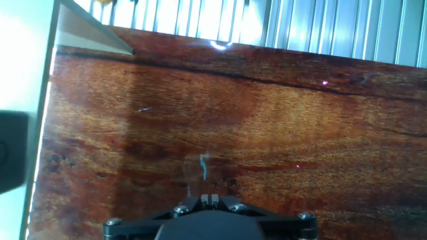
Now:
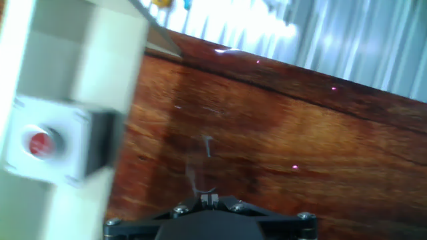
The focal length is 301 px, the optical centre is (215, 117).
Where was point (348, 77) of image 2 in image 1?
[323, 53]
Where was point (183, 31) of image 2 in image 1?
[132, 26]
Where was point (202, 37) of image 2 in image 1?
[154, 29]
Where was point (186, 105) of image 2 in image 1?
[145, 106]
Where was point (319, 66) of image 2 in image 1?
[286, 43]
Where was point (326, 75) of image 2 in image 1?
[297, 52]
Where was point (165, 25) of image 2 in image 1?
[110, 23]
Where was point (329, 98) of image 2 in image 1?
[304, 76]
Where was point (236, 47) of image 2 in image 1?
[194, 36]
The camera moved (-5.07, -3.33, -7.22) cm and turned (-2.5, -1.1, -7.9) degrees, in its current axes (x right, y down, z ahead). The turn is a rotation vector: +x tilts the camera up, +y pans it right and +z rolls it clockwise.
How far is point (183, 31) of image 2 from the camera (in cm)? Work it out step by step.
In image 1: (132, 26)
Lens distortion: small
With the camera's turn undone = (132, 26) rotated by (2.5, 1.1, 7.9) degrees = (151, 2)
Disparity in x = 151 - 183 = -32 px
Pixels from centre = 151 - 215 = -64 px
Depth = (focal length × move right - pixels from centre × move ahead) / disparity = (301 × (-5.07) - (-64) × (-7.22)) / (-32) = (-1526.07 - 462.08) / (-32) = -1988.15 / (-32) = 62.1 cm
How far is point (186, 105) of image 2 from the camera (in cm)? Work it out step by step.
In image 1: (145, 106)
Lens distortion: small
With the camera's turn undone = (145, 106) rotated by (2.5, 1.1, 7.9) degrees = (154, 84)
Disparity in x = 154 - 186 = -32 px
Pixels from centre = 154 - 215 = -61 px
Depth = (focal length × move right - pixels from centre × move ahead) / disparity = (301 × (-5.07) - (-61) × (-7.22)) / (-32) = (-1526.07 - 440.42) / (-32) = -1966.49 / (-32) = 61.5 cm
